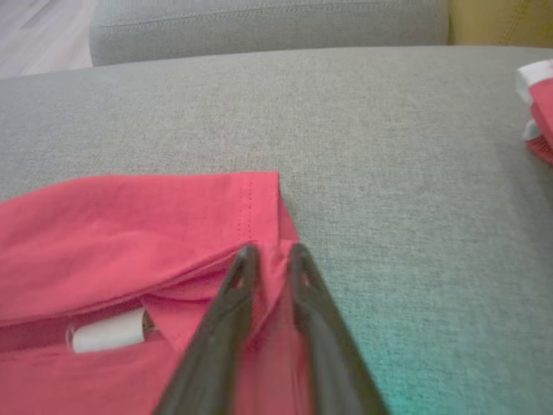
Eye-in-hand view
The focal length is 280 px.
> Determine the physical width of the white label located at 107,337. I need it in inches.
0.5
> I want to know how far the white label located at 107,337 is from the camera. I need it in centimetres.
10.2
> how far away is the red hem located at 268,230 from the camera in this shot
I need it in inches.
4.6
